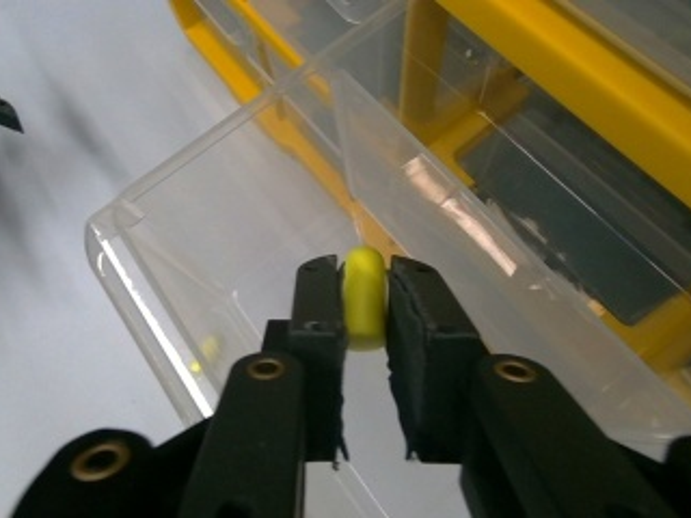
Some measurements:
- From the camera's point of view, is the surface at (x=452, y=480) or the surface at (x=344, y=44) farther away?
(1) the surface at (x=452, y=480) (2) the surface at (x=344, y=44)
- (1)
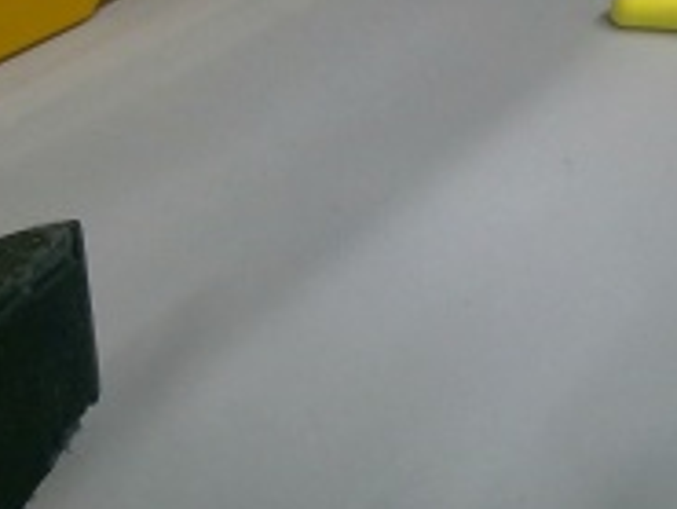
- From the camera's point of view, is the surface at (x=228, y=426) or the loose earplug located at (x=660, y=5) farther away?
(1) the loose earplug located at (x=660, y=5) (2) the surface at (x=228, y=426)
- (1)
